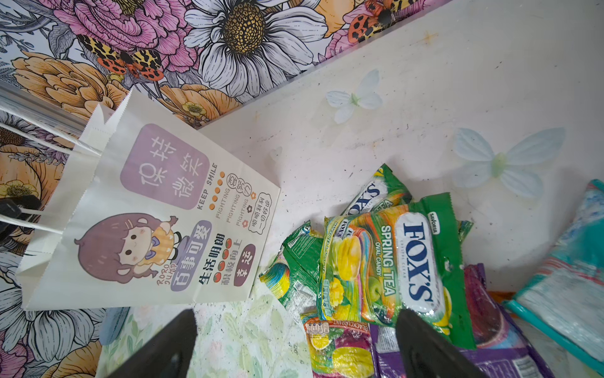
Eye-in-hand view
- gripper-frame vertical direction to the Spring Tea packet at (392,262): down
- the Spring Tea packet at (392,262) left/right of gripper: right
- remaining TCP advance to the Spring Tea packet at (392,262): 11.6 centimeters
